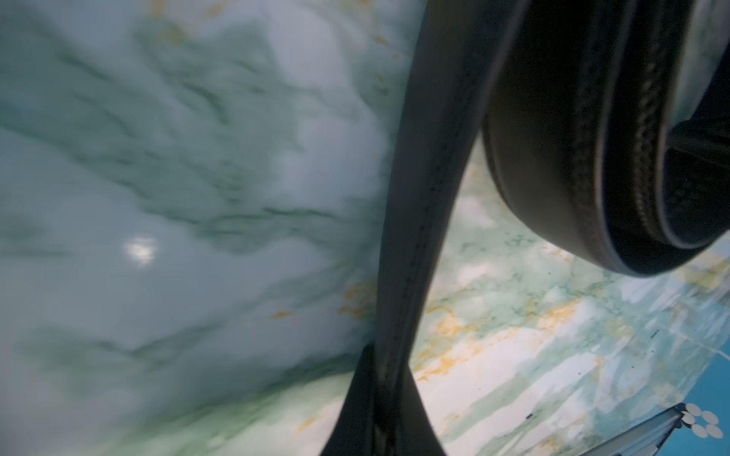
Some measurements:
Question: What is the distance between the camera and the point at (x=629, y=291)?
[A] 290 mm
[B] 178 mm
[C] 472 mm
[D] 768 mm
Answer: [B] 178 mm

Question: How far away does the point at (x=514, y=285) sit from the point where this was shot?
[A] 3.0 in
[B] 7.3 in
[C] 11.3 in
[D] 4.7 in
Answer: [D] 4.7 in

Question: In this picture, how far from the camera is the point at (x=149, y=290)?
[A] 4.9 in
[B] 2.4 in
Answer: [B] 2.4 in

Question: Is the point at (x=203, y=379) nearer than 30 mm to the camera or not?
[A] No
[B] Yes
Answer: [A] No

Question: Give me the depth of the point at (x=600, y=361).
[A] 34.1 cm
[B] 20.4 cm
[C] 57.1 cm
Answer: [B] 20.4 cm

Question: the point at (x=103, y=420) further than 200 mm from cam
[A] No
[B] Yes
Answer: [A] No

